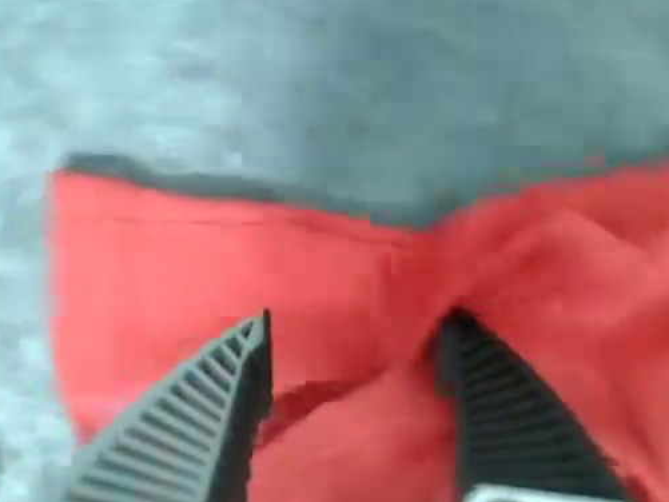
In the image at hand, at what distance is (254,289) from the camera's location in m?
0.147

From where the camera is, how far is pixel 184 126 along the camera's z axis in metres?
0.141

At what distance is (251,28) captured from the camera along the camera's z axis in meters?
0.134

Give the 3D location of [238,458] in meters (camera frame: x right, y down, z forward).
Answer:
(-0.016, 0.034, 0.100)

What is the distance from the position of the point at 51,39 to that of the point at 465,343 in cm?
11.0

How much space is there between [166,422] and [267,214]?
0.215 feet

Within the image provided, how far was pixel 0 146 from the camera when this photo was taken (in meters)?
0.140

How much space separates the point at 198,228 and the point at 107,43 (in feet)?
0.152

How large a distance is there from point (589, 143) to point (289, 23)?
79 millimetres

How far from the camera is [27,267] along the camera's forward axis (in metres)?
0.152

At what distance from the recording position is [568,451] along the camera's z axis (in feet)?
0.290

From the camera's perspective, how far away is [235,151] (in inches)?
5.68

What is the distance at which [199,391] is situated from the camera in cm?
10.2

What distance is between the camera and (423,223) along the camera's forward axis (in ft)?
0.507

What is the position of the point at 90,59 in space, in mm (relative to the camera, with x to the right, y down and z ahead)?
(-55, -43, 134)

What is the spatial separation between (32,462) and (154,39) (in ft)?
0.409

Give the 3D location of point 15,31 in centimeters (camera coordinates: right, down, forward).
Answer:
(-7.0, -4.8, 13.0)

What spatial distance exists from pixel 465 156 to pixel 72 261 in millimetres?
101
